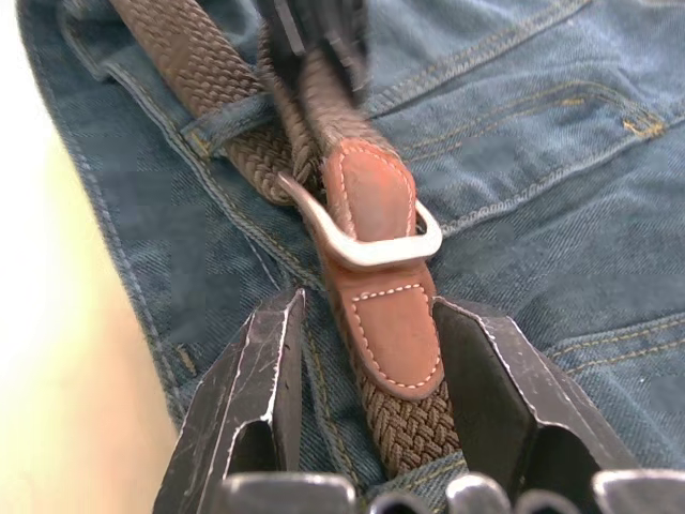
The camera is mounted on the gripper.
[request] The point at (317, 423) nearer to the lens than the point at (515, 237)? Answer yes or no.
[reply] yes
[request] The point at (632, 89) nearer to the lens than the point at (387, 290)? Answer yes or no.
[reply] no
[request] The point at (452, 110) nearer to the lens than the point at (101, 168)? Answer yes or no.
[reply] no
